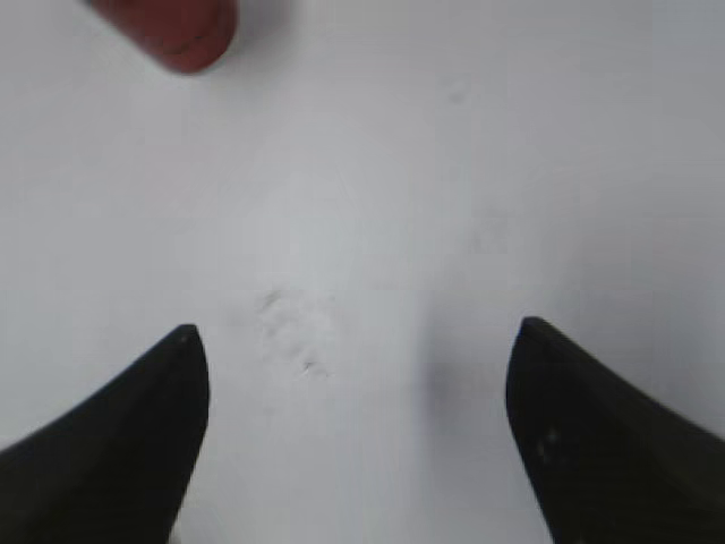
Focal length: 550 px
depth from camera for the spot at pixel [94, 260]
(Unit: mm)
310
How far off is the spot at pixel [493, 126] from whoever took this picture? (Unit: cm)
27.4
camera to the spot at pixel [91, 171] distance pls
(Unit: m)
0.314
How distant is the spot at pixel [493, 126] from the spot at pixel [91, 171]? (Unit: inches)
8.7
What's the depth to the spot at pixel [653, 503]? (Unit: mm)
66
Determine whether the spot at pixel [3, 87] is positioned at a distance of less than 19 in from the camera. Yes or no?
yes
